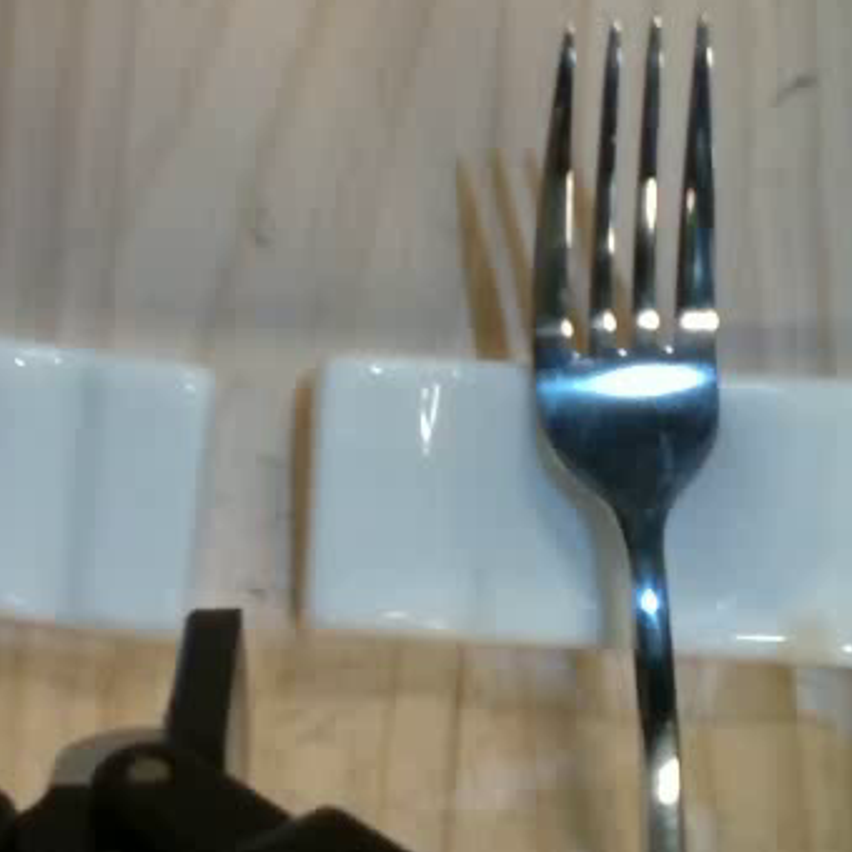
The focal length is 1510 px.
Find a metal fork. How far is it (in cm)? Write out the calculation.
Location: (627, 407)
Edges: (557, 454), (705, 454)
Size in pixels = 705 − 557 = 148 px
Physical size ≈ 2.1 cm
Distance from the camera = focal length × physical size / size in pixels = 1510 × 2.1 / 148 = 21.4 cm
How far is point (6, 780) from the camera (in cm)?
24.2
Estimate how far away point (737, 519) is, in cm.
22.6
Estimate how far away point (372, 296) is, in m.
0.251
